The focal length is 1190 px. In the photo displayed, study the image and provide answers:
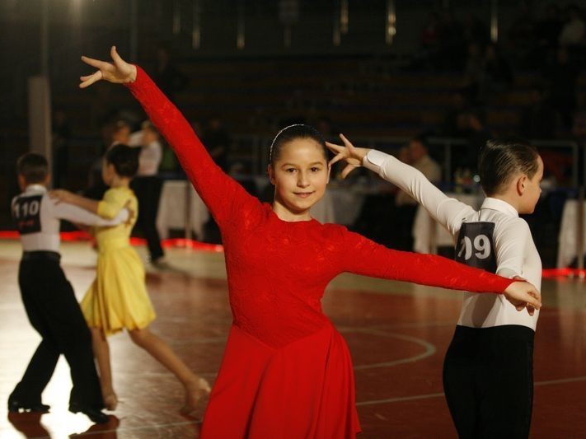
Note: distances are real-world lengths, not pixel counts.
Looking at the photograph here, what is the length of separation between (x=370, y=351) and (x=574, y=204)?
577cm

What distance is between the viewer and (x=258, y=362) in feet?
13.4

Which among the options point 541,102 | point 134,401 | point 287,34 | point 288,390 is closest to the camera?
point 288,390

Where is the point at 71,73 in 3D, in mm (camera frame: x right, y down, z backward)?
(-4407, -2900, -23699)

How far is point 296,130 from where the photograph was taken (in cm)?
410

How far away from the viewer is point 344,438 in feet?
13.6

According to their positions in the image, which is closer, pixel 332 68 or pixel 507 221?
pixel 507 221

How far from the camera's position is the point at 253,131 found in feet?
73.2

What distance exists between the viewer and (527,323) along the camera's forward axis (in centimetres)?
457

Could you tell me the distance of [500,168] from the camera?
466cm

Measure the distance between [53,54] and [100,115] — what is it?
150cm

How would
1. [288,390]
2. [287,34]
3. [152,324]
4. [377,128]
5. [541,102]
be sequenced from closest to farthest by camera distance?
[288,390] → [152,324] → [541,102] → [377,128] → [287,34]

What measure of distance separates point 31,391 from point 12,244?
10.3m

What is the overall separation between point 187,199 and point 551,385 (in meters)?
9.68

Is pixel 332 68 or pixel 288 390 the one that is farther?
pixel 332 68

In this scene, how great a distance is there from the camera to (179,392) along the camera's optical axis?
7.71 m

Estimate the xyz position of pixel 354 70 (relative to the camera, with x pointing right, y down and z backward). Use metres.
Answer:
(1.21, -2.92, -23.29)

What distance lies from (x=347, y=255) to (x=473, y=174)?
11.4 meters

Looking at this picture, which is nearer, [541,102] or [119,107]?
[541,102]

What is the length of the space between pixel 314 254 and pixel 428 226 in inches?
421

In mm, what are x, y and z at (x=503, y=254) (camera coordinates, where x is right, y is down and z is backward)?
(793, 133, -4465)

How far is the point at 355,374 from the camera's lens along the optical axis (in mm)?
8402

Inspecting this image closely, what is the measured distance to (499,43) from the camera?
22418mm
